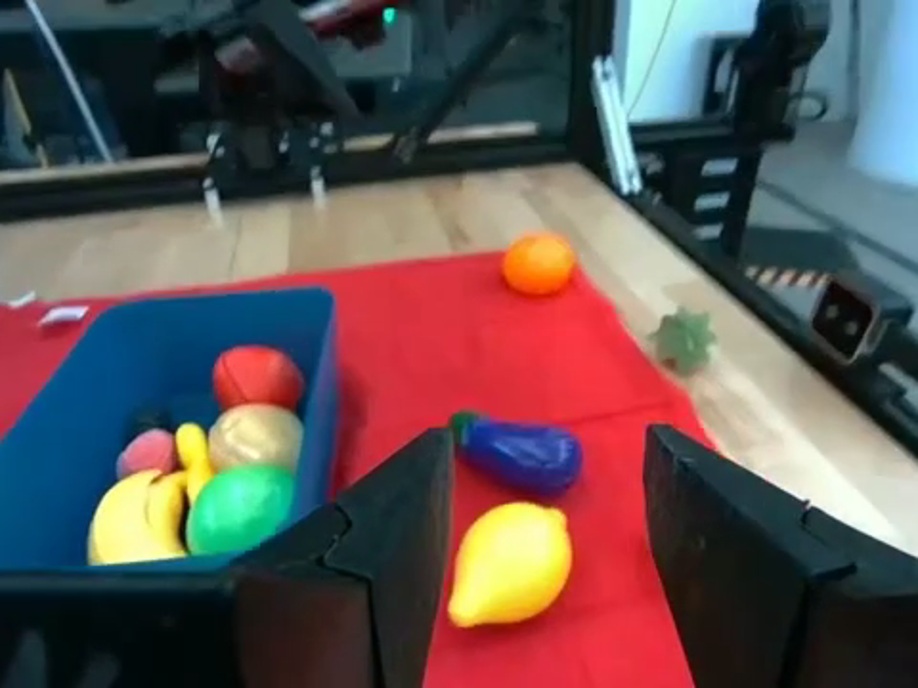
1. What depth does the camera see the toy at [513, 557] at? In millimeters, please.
235 mm
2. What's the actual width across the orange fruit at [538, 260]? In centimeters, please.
5.3 cm
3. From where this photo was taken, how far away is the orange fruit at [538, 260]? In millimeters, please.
458 mm
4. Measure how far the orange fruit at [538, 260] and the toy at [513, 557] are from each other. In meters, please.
0.267 m
